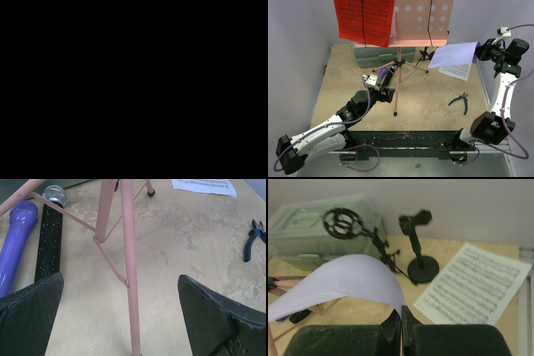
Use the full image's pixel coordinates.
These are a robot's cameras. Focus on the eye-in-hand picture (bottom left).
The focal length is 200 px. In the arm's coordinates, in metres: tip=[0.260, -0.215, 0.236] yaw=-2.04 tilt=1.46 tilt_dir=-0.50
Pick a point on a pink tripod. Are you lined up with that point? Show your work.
Pink tripod: pixel (128, 238)
Spot straight below the gripper: (96, 337)
Gap right in the picture ≈ 0.017 m
Gap up in the picture ≈ 0.076 m
Picture right, in the arm's axes = (cos(yaw), sin(yaw)) = (cos(-2.04), sin(-2.04)) = (-0.452, -0.892)
Picture up, in the arm's axes = (-sin(yaw), cos(yaw)) = (0.892, -0.452)
Move = gap right × picture right + gap up × picture up = 0.017 × (-0.452, -0.892) + 0.076 × (0.892, -0.452) = (0.060, -0.050) m
Target = tip + move = (0.260, -0.215) + (0.060, -0.050) = (0.320, -0.265) m
Distance to move = √(0.060² + (-0.050)²) = 0.078 m
Lined up (within 0.02 m)? 0.078 ≥ 0.02, so no
